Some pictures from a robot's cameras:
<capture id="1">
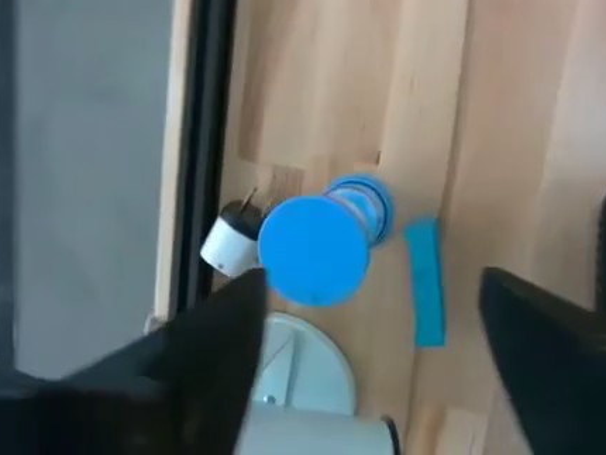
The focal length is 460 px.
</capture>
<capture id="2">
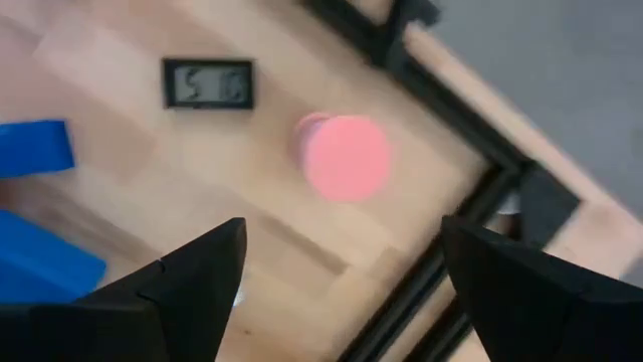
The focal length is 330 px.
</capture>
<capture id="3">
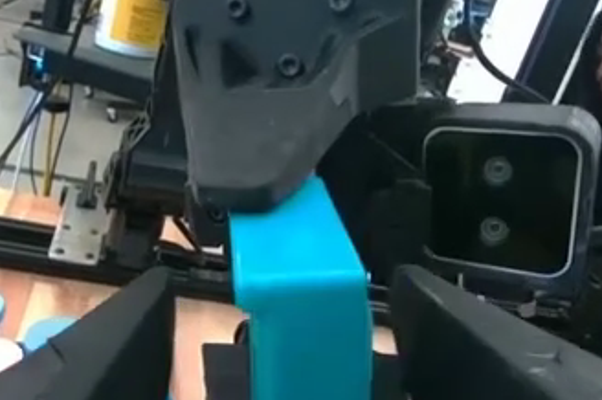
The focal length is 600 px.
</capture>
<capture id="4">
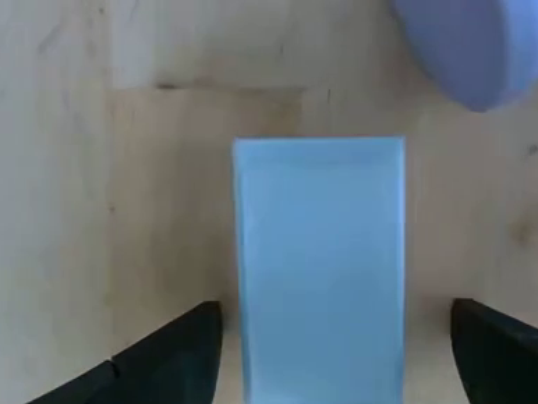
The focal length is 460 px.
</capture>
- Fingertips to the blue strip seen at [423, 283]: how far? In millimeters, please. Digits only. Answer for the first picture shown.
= 131
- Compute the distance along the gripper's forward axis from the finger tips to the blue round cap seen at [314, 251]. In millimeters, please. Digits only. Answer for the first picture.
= 63
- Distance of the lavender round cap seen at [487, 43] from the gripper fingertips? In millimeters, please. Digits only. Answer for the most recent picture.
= 66
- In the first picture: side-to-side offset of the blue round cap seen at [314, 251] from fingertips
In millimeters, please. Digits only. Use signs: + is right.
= -18
